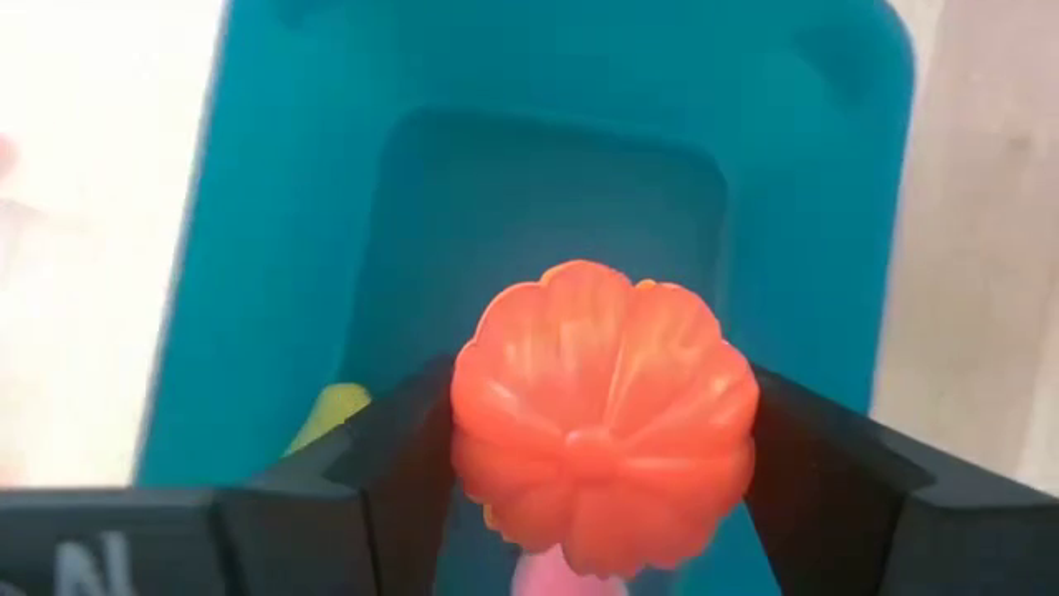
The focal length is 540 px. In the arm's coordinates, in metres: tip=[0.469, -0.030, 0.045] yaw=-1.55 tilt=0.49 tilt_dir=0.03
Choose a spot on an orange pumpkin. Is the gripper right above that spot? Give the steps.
Orange pumpkin: pixel (604, 388)
Where the gripper would land: (578, 389)
Error right in the image ≈ 0.002 m
Error up in the image ≈ 0.002 m
Image right, in the arm's axes = (cos(yaw), sin(yaw)) = (cos(-1.55), sin(-1.55)) = (0.021, -1.000)
Image up, in the arm's axes = (-sin(yaw), cos(yaw)) = (1.000, 0.021)
Move = error right × image right + error up × image up = 0.002 × (0.021, -1.000) + 0.002 × (1.000, 0.021) = (0.002, -0.002) m
Target = tip + move = (0.469, -0.030) + (0.002, -0.002) = (0.471, -0.032) m
Length of the move = √(0.002² + (-0.002)²) = 0.003 m
Lined up (within 0.02 m)? 0.003 < 0.02, so yes
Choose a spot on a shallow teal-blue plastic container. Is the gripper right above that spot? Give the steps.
Shallow teal-blue plastic container: pixel (460, 141)
Where the gripper would land: (578, 389)
Error right in the image ≈ -0.031 m
Error up in the image ≈ 0.074 m
Image right, in the arm's axes = (cos(yaw), sin(yaw)) = (cos(-1.55), sin(-1.55)) = (0.021, -1.000)
Image up, in the arm's axes = (-sin(yaw), cos(yaw)) = (1.000, 0.021)
Move = error right × image right + error up × image up = -0.031 × (0.021, -1.000) + 0.074 × (1.000, 0.021) = (0.073, 0.033) m
Target = tip + move = (0.469, -0.030) + (0.073, 0.033) = (0.542, 0.003) m
Length of the move = √(0.073² + 0.033²) = 0.080 m
Lined up (within 0.02 m)? 0.080 ≥ 0.02, so no
